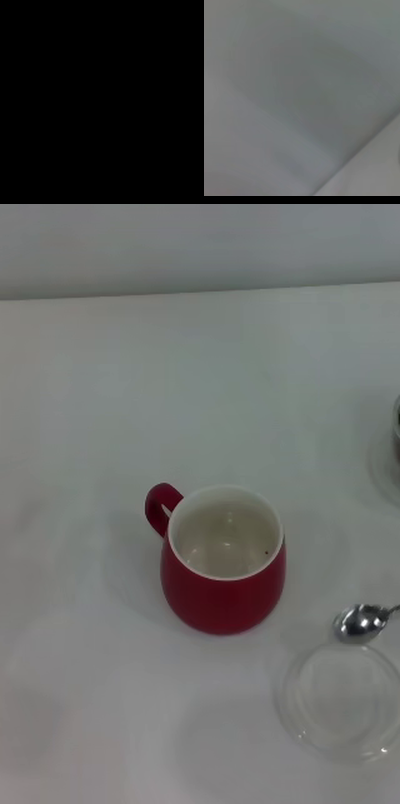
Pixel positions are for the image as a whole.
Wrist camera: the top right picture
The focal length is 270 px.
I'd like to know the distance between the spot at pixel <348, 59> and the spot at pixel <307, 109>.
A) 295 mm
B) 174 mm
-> B
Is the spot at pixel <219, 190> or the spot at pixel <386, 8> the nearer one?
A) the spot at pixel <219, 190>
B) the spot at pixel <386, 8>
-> B
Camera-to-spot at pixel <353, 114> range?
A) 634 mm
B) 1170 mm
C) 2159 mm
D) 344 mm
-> A
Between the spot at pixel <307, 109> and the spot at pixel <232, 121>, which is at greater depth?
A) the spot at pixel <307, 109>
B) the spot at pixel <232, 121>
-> B
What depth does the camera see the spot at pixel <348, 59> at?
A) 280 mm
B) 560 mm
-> B
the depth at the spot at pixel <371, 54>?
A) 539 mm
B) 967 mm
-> A
